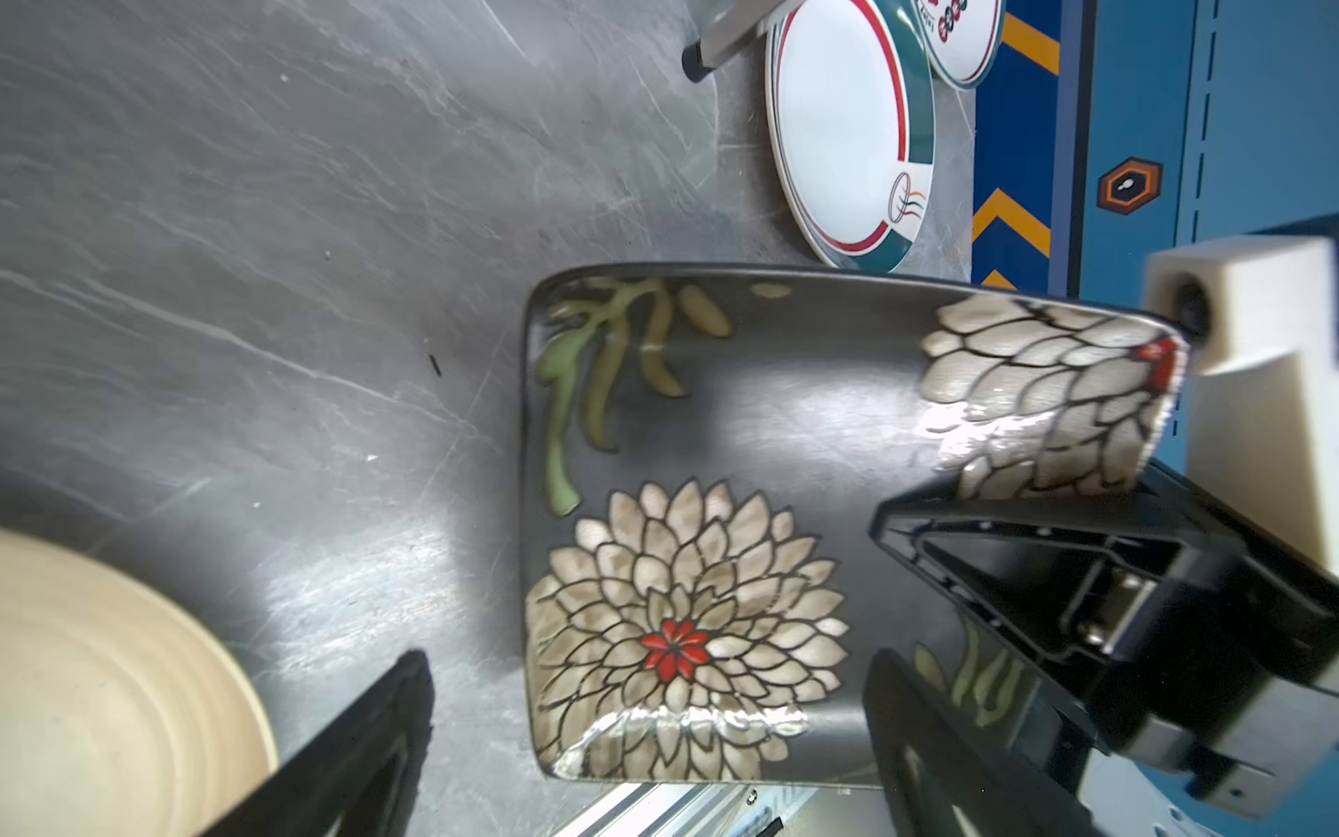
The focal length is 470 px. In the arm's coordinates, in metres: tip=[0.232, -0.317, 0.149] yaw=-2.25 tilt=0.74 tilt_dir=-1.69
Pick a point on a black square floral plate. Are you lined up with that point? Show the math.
Black square floral plate: pixel (687, 434)
Where the gripper would land, going straight down: (453, 514)
Gap right in the image: about 0.049 m
Gap up in the image: about 0.037 m
Image right, in the arm's axes = (cos(yaw), sin(yaw)) = (cos(-2.25), sin(-2.25)) = (-0.628, -0.778)
Image up, in the arm's axes = (-sin(yaw), cos(yaw)) = (0.778, -0.628)
Move = gap right * image right + gap up * image up = 0.049 * (-0.628, -0.778) + 0.037 * (0.778, -0.628) = (-0.002, -0.061) m
Goal = tip + move = (0.232, -0.317) + (-0.002, -0.061) = (0.230, -0.378) m
Distance to move = sqrt((-0.002)^2 + (-0.061)^2) = 0.061 m
Lined up (within 0.02 m)? 0.061 >= 0.02, so no
